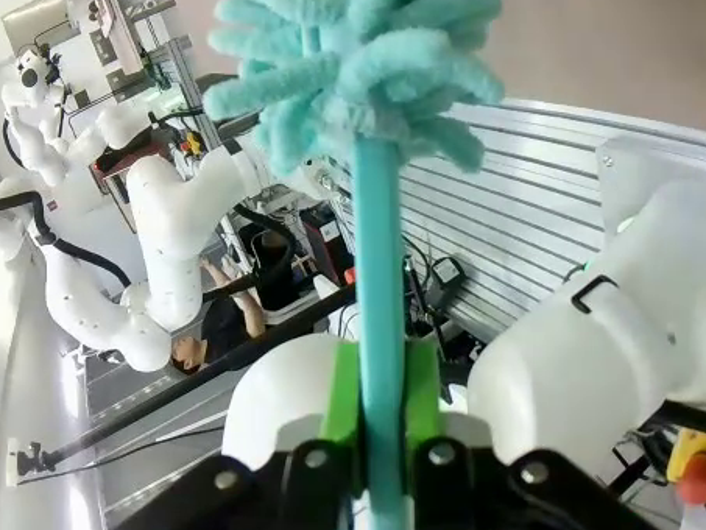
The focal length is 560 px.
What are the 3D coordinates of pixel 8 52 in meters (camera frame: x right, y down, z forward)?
(-3.903, -2.351, 5.172)

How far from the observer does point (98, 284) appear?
1124 mm

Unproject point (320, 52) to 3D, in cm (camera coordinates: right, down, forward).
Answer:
(-0.7, -4.4, 11.0)

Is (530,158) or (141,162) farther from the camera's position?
(141,162)

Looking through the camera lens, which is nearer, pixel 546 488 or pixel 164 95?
pixel 546 488

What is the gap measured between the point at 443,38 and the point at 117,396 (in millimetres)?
5049

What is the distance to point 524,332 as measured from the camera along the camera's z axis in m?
0.353

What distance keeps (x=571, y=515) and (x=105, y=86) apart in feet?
20.783

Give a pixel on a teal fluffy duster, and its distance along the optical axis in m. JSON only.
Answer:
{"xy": [351, 0], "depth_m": 0.106}

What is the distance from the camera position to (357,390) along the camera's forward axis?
0.126 m

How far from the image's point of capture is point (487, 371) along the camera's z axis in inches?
13.94

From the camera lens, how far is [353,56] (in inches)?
4.17

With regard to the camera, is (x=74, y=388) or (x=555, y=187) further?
(x=74, y=388)

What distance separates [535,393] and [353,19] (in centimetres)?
26.6

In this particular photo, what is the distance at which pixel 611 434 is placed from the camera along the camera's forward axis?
1.035 ft

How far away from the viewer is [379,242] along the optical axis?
0.376 feet

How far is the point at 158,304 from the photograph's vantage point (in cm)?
112.2
